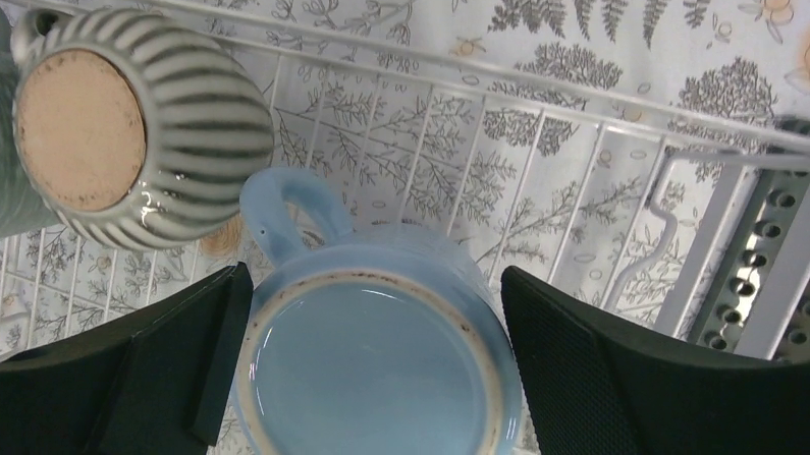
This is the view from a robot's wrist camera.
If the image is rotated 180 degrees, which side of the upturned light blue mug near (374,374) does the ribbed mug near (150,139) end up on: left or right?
right
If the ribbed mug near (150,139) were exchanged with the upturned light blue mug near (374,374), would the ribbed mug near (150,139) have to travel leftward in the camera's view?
no
